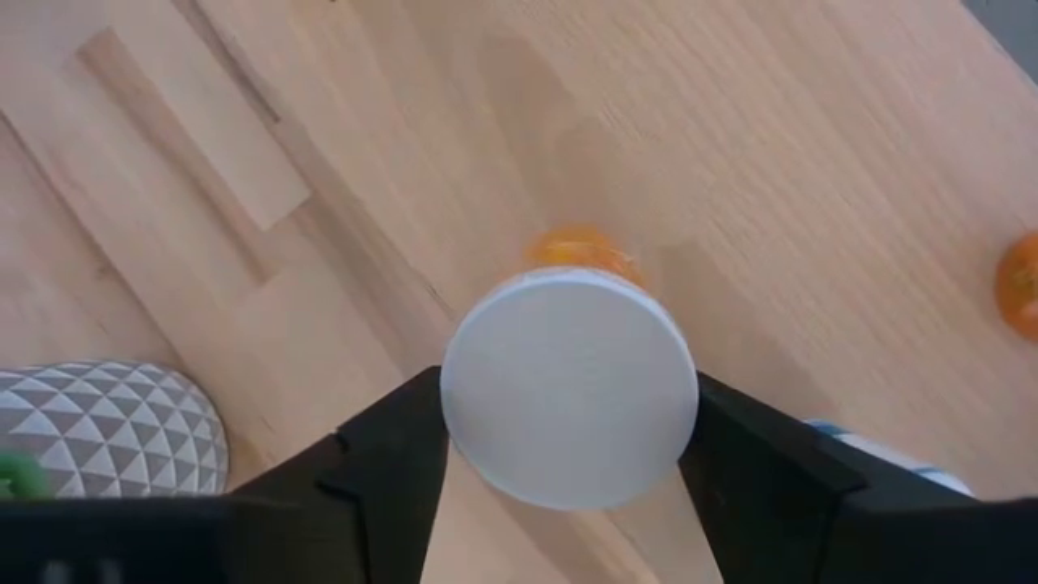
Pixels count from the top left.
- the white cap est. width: 4 cm
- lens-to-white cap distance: 9 cm
